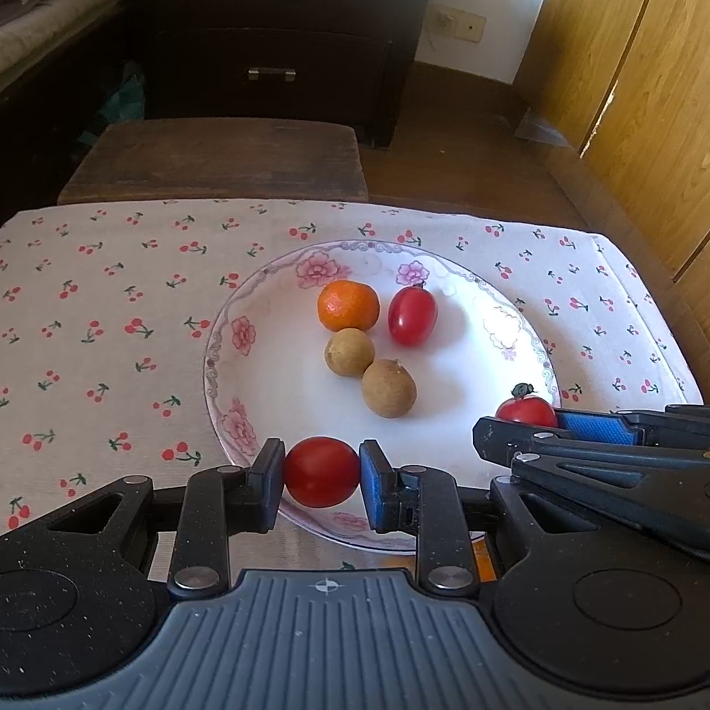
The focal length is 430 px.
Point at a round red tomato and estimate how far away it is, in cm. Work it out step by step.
Location: (322, 466)
Opposite edges: (321, 436), (321, 507)
Size in the image = 507 − 436 = 71 px
Real size ≈ 2.4 cm
Depth = focal length × real size / size in the image = 430 × 2.4 / 71 = 14.5 cm
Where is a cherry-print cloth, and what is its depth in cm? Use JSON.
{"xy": [57, 381], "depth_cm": 20.9}
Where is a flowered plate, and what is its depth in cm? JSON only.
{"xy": [271, 384], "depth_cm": 22.0}
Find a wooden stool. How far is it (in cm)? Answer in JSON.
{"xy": [182, 157], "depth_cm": 35.3}
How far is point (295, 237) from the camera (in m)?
0.30
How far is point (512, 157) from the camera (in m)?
0.98
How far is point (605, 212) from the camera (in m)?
0.77
